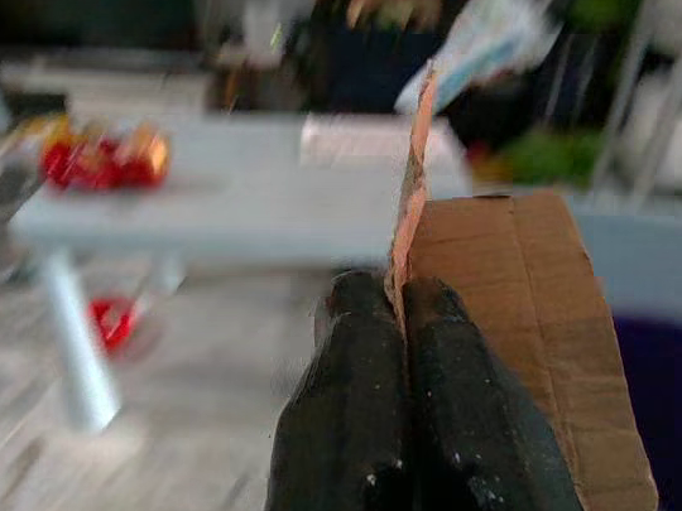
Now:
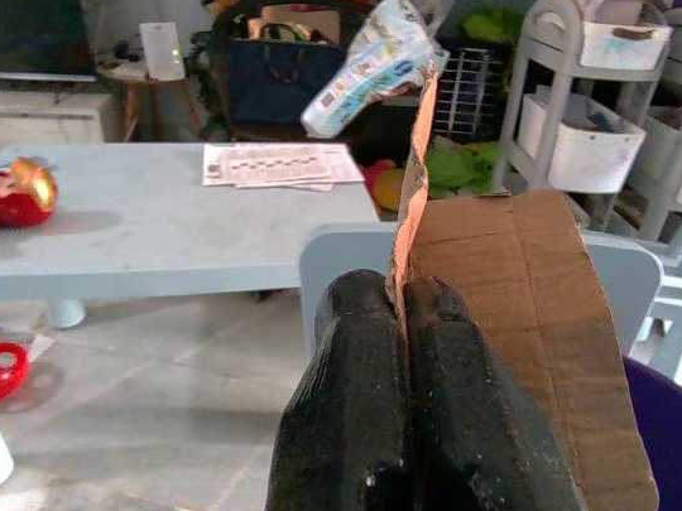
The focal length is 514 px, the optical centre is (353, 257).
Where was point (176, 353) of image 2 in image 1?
[264, 319]
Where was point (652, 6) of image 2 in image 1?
out of view
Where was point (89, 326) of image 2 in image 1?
[189, 287]
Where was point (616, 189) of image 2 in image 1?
out of view
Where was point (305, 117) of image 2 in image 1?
[401, 99]
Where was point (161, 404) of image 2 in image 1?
[247, 369]
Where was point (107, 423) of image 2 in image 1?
[199, 381]
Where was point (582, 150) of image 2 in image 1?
out of view
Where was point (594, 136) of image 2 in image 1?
out of view
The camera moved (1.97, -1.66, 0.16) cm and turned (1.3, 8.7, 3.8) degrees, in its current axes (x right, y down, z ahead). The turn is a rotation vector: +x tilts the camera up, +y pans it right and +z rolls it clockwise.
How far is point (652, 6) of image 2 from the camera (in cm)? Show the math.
Match in image 1: out of view, so can't triangulate
Depth ≈ 128.3 cm
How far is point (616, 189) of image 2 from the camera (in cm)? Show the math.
Match in image 1: out of view, so can't triangulate
Depth ≈ 134.9 cm
